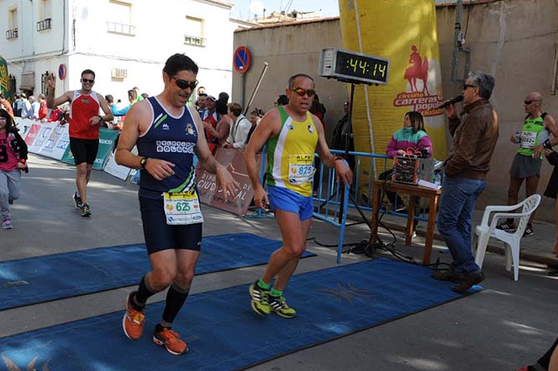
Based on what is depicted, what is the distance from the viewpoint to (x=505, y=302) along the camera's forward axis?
512cm

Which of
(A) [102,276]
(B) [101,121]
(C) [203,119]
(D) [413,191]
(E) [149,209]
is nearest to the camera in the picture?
(E) [149,209]

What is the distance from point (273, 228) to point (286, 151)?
151 inches

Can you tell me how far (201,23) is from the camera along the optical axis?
29.9 meters

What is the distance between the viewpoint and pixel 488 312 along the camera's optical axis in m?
4.81

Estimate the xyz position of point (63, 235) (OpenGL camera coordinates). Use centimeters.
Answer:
(-277, -64, -671)

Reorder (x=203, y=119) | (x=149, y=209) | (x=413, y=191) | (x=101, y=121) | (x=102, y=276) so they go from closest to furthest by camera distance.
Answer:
(x=149, y=209) < (x=102, y=276) < (x=413, y=191) < (x=101, y=121) < (x=203, y=119)

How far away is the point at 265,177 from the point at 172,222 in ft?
4.05

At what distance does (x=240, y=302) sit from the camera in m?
4.67

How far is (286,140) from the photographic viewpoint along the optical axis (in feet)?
14.1

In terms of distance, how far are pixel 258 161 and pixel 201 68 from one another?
71.8 ft

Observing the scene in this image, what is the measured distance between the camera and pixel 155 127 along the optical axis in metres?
3.46

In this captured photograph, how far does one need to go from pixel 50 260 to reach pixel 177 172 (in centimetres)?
282

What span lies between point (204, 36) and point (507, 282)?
2686 cm

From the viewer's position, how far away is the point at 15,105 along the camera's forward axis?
2143 cm

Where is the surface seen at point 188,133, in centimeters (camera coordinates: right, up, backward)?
(-62, 36, -358)

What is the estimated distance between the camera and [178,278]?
3537mm

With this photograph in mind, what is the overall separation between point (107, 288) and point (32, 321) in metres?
0.85

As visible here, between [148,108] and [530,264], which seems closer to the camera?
[148,108]

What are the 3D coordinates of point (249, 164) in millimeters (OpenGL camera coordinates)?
(-251, 180, -4379)

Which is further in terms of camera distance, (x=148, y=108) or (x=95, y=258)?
(x=95, y=258)

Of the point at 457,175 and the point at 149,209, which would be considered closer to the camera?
the point at 149,209

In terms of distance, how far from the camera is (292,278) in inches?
215
